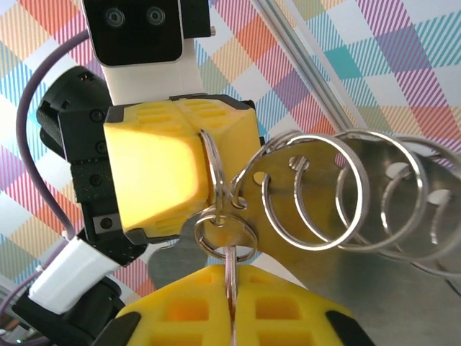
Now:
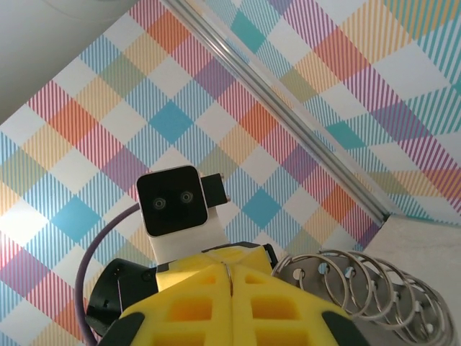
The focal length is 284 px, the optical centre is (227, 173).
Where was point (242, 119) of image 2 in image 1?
[239, 32]
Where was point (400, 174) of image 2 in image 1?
[388, 109]
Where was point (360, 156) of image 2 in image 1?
[353, 87]
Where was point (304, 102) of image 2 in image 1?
[308, 20]
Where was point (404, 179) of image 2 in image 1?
[391, 115]
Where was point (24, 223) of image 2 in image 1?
out of view
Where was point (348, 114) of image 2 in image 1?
[351, 37]
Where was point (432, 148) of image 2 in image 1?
[427, 82]
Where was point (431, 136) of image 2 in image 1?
[430, 68]
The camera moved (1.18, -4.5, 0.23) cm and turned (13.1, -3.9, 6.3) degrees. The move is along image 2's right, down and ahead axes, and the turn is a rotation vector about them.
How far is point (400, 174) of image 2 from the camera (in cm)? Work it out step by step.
Same point in image 1: (388, 109)
Lens distortion: small
Without the rotation = (388, 109) rotated by (-13.1, 3.9, -6.3) degrees = (404, 155)
Shift in y = 155 - 174 = -19 px
Pixels from centre = 155 - 173 = -18 px
Depth = (focal length × move down - pixels from centre × move ahead) / shift = (284 × (-4.5) - (-18) × 0.23) / (-19) = (-1278 - (-4.14)) / (-19) = -1273.86 / (-19) = 67.0 cm
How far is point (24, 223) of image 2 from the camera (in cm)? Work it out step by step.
Same point in image 1: out of view, so can't triangulate
Estimated depth ≈ 68.6 cm
